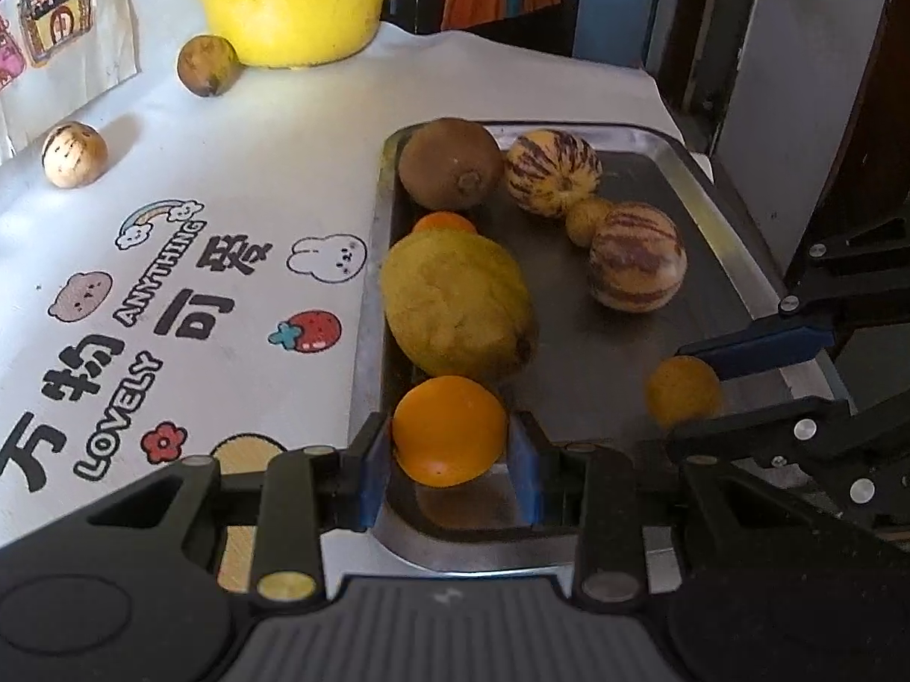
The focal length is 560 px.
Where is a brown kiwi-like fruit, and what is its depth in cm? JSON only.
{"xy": [452, 163], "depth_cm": 27.9}
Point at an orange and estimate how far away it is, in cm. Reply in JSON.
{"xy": [449, 430], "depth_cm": 15.0}
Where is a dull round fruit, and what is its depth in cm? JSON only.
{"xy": [207, 65], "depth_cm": 40.5}
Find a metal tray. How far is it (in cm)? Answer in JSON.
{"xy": [728, 298], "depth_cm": 25.6}
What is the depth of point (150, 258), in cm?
26.1
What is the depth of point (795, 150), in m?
1.118
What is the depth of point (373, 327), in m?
0.220
